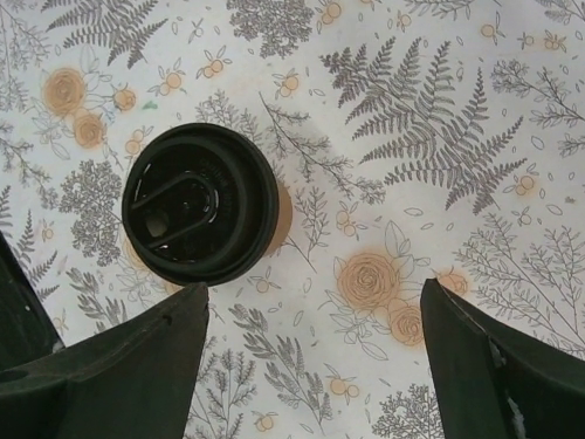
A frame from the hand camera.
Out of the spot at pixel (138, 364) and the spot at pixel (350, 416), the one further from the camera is the spot at pixel (350, 416).
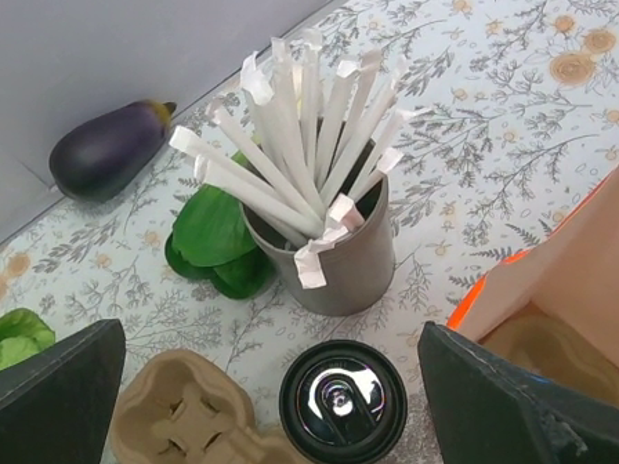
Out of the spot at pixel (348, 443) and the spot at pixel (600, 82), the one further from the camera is the spot at pixel (600, 82).
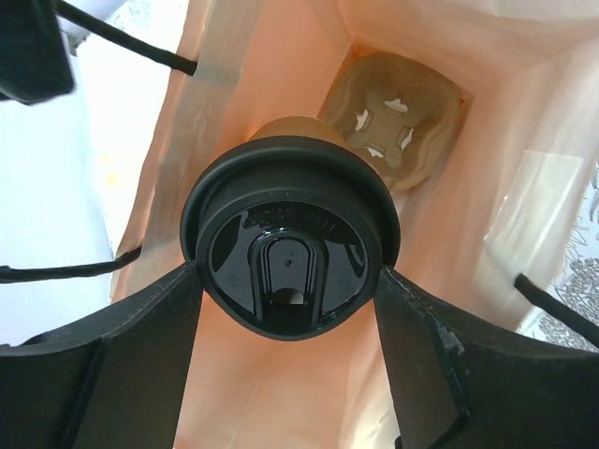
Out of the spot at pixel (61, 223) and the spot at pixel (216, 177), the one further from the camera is the spot at pixel (61, 223).
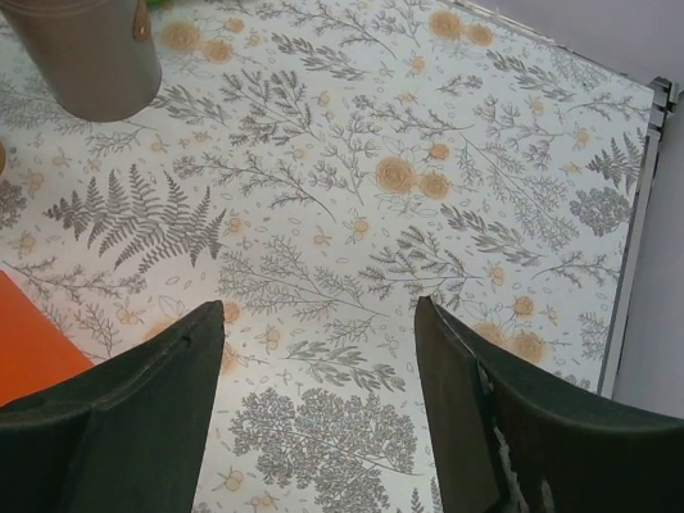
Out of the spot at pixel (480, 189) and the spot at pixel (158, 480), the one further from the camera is the spot at pixel (480, 189).
